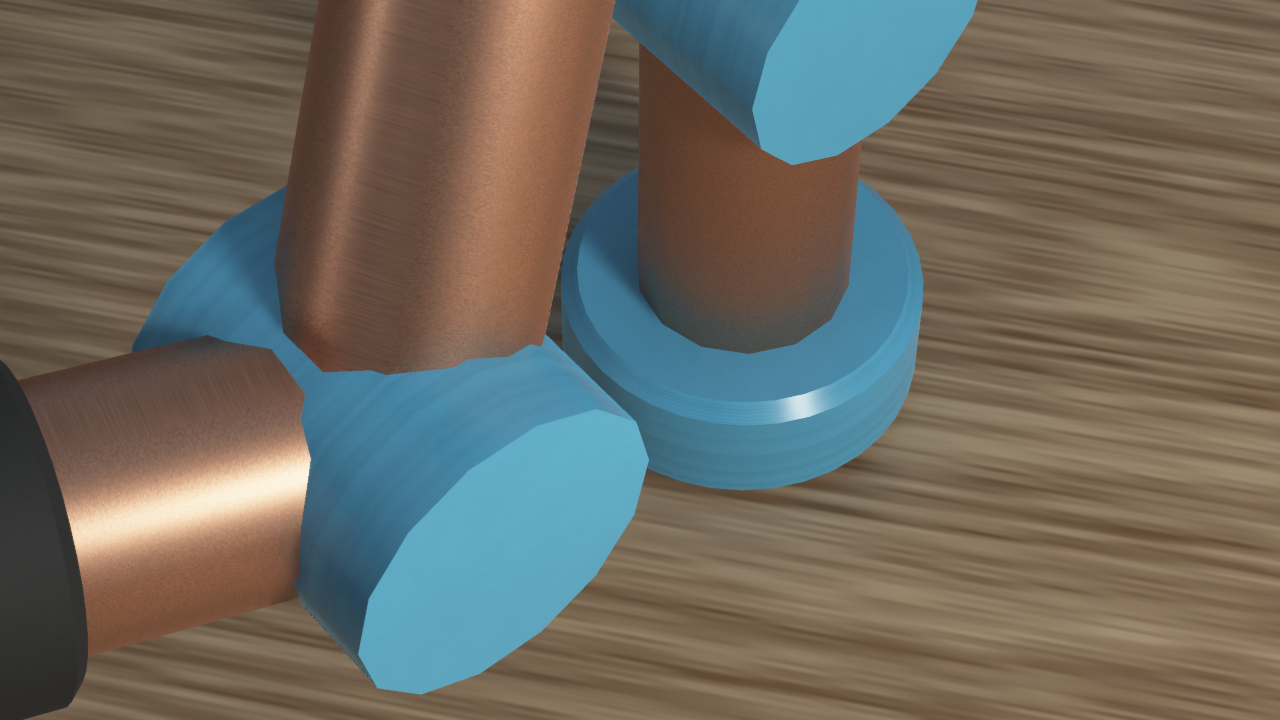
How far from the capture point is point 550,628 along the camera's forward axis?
76.4cm

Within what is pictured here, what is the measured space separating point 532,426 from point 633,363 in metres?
0.20

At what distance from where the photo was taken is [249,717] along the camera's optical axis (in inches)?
29.45

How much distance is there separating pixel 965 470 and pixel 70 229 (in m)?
0.24

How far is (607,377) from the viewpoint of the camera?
30.39 inches

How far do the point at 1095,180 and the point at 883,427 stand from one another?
10.7 cm

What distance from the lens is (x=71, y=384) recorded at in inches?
22.54

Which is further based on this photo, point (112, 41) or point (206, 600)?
point (112, 41)

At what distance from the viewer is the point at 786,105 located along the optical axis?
2.207 ft

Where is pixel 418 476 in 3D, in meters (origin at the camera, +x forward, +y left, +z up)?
(0.563, 0.039, -0.021)

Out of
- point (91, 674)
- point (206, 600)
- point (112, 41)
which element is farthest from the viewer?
point (112, 41)

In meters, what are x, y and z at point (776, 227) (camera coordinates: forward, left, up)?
(0.734, -0.032, 0.031)

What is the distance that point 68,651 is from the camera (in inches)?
21.88

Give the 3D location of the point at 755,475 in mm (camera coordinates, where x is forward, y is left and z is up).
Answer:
(779, -28, -28)

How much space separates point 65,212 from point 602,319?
0.525ft

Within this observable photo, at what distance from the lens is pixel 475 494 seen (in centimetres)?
56.8

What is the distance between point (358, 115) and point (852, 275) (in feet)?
0.82

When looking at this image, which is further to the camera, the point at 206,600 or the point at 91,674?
the point at 91,674

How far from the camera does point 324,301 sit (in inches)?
22.57

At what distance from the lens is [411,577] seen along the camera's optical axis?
22.49 inches

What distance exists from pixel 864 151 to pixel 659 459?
123mm

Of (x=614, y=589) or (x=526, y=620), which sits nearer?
(x=526, y=620)

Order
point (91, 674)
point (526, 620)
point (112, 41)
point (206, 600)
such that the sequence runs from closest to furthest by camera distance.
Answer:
point (206, 600), point (526, 620), point (91, 674), point (112, 41)
